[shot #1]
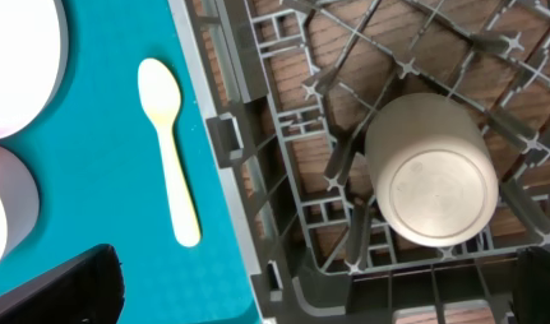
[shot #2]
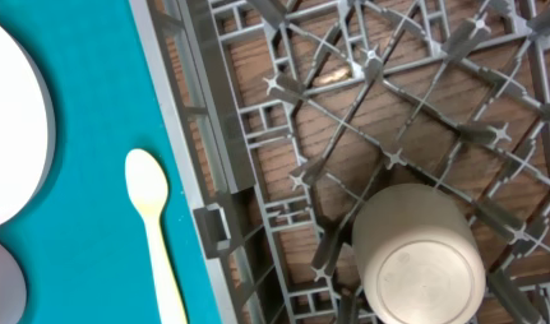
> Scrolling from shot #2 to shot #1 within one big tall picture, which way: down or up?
down
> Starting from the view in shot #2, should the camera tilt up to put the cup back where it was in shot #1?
no
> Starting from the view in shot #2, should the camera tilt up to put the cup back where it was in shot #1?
no
